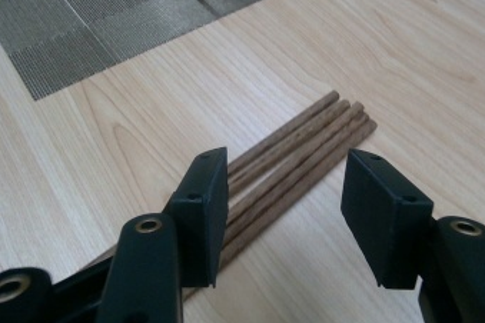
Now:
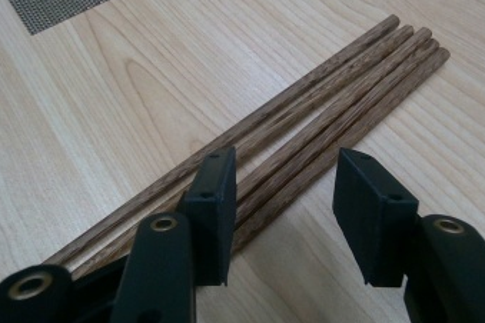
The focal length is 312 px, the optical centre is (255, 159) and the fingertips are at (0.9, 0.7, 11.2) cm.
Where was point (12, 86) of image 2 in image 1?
[16, 146]
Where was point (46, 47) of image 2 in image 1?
[47, 112]
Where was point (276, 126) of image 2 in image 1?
[234, 185]
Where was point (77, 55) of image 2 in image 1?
[73, 119]
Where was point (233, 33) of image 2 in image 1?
[205, 102]
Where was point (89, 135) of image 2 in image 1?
[80, 189]
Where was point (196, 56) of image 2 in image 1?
[173, 122]
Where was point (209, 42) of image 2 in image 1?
[184, 110]
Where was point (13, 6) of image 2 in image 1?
[20, 75]
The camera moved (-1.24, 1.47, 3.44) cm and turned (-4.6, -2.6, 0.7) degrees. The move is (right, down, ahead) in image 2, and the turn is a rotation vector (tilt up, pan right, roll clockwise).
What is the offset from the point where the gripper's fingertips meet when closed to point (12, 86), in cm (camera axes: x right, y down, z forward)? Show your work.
Same point in image 1: (16, 146)
Lens distortion: small
With the camera's turn undone = (16, 146) rotated by (4.6, 2.6, -0.7) degrees = (36, 124)
Parallax in y = 124 - 86 = 38 px
Pixels from centre = 124 - 159 = -35 px
Depth = (focal length * move down - pixels from centre * move ahead) / parallax = (312 * 1.47 - (-35) * 3.44) / 38 = (458.64 - (-120.4)) / 38 = 579.04 / 38 = 15.2 cm
Right of the camera ≈ -12.0 cm
Down from the camera ≈ -3.6 cm
Offset = (right, down, depth) - fingertips = (-12.0, -3.6, 15.2) - (0.9, 0.7, 11.2) = (-12.9, -4.3, 4.0) cm
If I closed now, would that point be between the fingertips? no
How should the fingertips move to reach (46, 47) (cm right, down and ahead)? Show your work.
Same point in image 1: (47, 112)
Lens distortion: small
With the camera's turn undone = (47, 112) rotated by (4.6, 2.6, -0.7) degrees = (63, 90)
Parallax in y = 90 - 47 = 43 px
Pixels from centre = 90 - 159 = -69 px
Depth = (focal length * move down - pixels from centre * move ahead) / parallax = (312 * 1.47 - (-69) * 3.44) / 43 = (458.64 - (-237.36)) / 43 = 696 / 43 = 16.2 cm
Right of the camera ≈ -11.0 cm
Down from the camera ≈ -5.9 cm
Offset = (right, down, depth) - fingertips = (-11.0, -5.9, 16.2) - (0.9, 0.7, 11.2) = (-11.9, -6.6, 5.0) cm
If I closed now, would that point be between the fingertips? no
